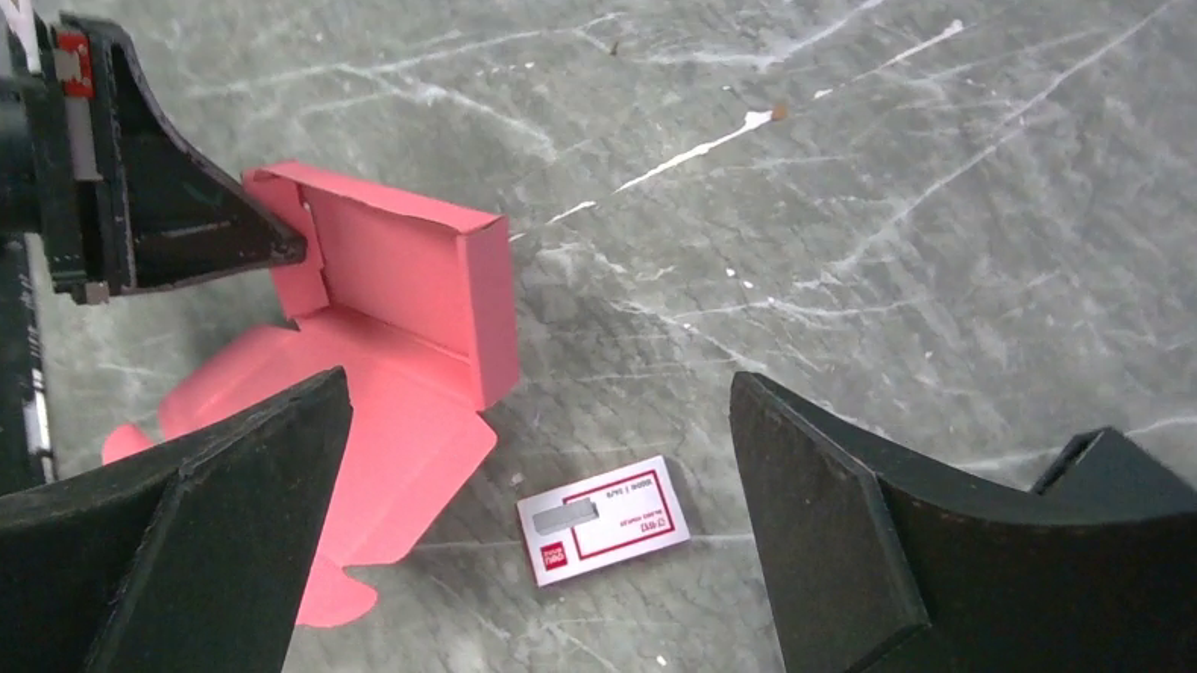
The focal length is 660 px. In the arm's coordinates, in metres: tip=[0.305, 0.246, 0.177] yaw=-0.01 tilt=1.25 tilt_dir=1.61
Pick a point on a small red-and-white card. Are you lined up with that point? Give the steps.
Small red-and-white card: pixel (600, 520)
Where the gripper would land if lowered vertically: (606, 474)
Gap right in the picture ~ -0.003 m
Gap up in the picture ~ -0.020 m
Picture right, in the arm's axes = (cos(yaw), sin(yaw)) = (cos(-0.01), sin(-0.01)) = (1.000, -0.010)
Picture up, in the arm's axes = (-sin(yaw), cos(yaw)) = (0.010, 1.000)
Move = gap right * picture right + gap up * picture up = -0.003 * (1.000, -0.010) + (-0.020) * (0.010, 1.000) = (-0.003, -0.020) m
New position = tip + move = (0.305, 0.246) + (-0.003, -0.020) = (0.302, 0.226) m
Distance to move = sqrt((-0.003)**2 + (-0.020)**2) = 0.02022 m
Lined up (within 0.02 m)? 0.02022 >= 0.02, so no
